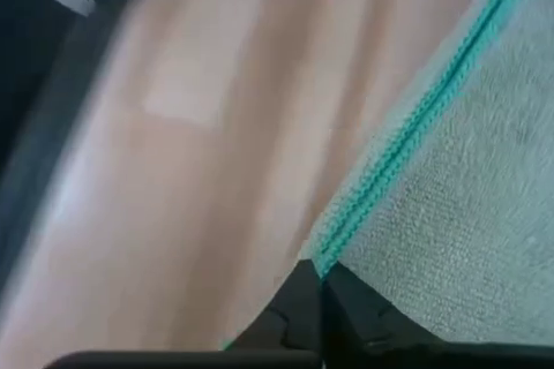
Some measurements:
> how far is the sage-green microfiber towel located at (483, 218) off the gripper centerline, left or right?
60 millimetres right
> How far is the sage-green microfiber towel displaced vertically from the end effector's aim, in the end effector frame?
9 millimetres up
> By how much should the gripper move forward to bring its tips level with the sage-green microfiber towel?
21 millimetres
